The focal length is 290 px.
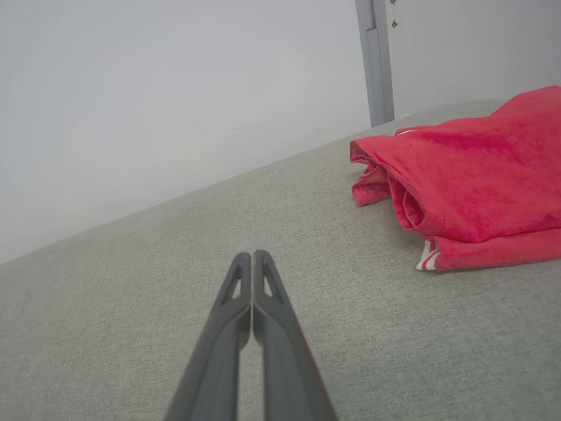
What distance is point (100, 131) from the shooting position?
52.1 centimetres

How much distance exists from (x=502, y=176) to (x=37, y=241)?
84.1cm

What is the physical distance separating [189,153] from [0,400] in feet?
1.52

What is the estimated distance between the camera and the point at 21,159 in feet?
1.69

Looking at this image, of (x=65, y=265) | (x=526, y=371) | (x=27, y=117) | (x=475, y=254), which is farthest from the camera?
(x=27, y=117)

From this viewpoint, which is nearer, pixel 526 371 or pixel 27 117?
pixel 526 371

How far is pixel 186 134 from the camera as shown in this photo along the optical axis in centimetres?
55.7

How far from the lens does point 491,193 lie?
0.727 ft

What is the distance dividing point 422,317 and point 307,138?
1.543 feet

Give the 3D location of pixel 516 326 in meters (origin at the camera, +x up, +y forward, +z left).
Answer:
(-0.066, 0.176, -0.134)

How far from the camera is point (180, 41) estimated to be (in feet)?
1.55

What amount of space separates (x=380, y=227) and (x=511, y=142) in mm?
117

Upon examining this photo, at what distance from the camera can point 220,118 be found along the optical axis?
55.5 cm

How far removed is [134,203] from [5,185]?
0.27 m

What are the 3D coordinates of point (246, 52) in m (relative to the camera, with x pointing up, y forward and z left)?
(0.280, 0.504, 0.061)

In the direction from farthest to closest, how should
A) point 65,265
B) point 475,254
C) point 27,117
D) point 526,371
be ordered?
point 27,117 → point 65,265 → point 475,254 → point 526,371

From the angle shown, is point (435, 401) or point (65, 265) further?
point (65, 265)

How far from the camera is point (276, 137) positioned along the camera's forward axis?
59.6 centimetres

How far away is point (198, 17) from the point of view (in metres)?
0.46

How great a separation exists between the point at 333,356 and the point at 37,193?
682 mm

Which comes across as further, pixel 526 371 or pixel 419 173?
pixel 419 173

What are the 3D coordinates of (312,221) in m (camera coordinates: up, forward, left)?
(-0.011, 0.285, -0.031)

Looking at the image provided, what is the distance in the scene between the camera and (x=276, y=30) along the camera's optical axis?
0.49 metres
